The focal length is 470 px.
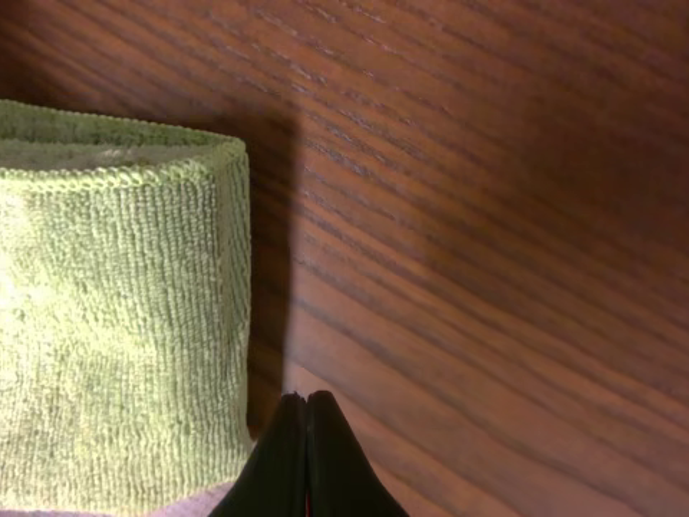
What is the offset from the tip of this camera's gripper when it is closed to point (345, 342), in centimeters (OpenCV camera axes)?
(0.9, -0.7, 5.6)

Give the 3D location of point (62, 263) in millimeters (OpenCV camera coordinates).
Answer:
(-71, 1, 111)

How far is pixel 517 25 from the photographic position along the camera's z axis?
0.128 meters

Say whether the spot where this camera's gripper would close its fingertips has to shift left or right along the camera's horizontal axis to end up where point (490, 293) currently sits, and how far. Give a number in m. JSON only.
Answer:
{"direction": "right", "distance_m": 0.053}

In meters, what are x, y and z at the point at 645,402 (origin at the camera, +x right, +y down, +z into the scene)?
(0.091, 0.044, 0.150)

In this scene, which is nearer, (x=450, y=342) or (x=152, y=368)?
(x=152, y=368)

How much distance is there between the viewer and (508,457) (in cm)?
15.6

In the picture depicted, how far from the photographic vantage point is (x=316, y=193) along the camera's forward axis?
14.1 cm

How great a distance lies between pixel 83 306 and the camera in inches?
4.61

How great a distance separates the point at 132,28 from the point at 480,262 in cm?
12.5

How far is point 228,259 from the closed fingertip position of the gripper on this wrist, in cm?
5.2

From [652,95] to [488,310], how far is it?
7.2cm

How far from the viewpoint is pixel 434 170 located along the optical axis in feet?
0.452

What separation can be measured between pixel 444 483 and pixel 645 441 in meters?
0.063

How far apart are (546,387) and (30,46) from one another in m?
0.192

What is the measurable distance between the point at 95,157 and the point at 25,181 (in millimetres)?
17

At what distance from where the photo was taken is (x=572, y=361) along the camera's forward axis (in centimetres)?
14.8

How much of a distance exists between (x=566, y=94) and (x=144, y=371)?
138 mm

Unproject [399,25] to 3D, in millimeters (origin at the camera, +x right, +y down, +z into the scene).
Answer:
(15, -64, 129)

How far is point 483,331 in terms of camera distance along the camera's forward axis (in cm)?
14.8

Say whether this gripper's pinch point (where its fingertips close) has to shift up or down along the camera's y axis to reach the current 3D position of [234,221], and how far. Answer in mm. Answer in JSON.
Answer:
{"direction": "up", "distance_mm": 45}

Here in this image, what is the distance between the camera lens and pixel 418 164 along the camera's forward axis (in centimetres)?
13.8

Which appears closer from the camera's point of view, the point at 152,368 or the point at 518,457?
the point at 152,368

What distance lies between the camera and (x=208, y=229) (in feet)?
0.377
